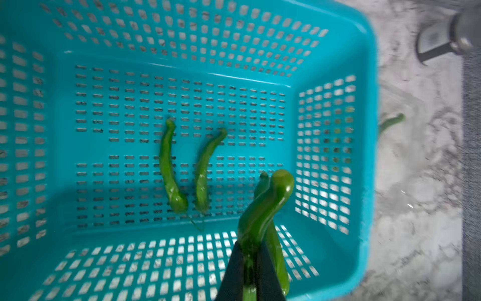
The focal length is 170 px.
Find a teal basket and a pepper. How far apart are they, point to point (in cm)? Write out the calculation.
Teal basket: at (264, 69), depth ≈ 21.9 cm
Pepper: at (203, 202), depth ≈ 20.8 cm
Offset in the image plane ≈ 17.7 cm
Depth offset = 21.9 − 20.8 = 1.1 cm
Distance = √(offset in the image plane² + depth offset²) = √(17.7² + 1.1²) = 17.7 cm
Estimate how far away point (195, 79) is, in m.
0.211
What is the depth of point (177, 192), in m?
0.199
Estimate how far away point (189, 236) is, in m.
0.206
